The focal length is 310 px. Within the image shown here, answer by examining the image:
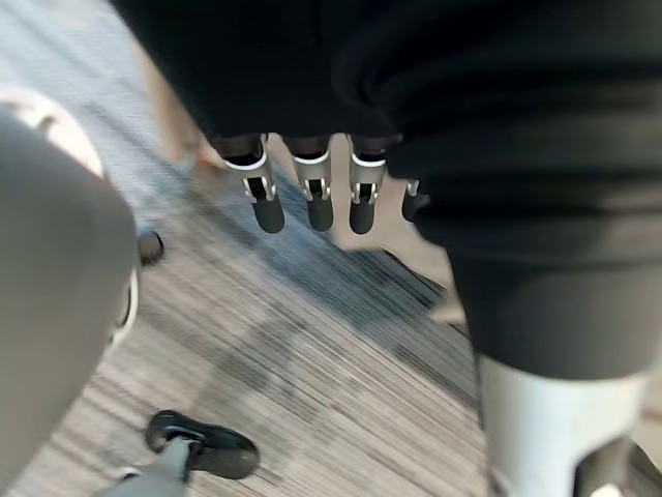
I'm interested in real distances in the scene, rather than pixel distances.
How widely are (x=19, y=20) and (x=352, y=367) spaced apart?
0.81 meters

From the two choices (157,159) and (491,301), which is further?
(157,159)

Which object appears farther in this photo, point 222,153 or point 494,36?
point 222,153

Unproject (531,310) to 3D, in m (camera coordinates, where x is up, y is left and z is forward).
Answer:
(-0.010, -0.037, 0.061)

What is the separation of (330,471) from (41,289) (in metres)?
0.58

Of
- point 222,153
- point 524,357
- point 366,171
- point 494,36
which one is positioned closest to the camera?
point 494,36

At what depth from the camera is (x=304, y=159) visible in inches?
5.48

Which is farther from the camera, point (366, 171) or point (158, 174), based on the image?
point (158, 174)

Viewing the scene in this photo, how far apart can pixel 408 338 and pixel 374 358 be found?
79mm

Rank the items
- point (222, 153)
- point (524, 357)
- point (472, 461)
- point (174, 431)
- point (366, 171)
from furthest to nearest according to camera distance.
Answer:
point (472, 461) → point (174, 431) → point (366, 171) → point (222, 153) → point (524, 357)

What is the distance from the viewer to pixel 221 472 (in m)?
0.50

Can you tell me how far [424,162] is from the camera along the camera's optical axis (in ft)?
0.20

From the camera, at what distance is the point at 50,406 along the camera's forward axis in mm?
151

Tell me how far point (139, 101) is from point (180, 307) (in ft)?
1.14

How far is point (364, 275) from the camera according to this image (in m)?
0.61

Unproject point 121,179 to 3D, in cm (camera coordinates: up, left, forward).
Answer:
(12.7, 35.5, 51.0)

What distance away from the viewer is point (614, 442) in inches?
2.69

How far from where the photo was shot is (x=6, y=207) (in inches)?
4.84

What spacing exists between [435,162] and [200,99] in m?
0.06

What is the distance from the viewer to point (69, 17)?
0.50m

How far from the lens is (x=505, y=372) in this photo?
7.0 cm

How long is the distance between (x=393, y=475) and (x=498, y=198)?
0.68 m

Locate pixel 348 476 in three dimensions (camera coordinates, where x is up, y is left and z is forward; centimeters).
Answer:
(-39.7, -1.5, 57.0)
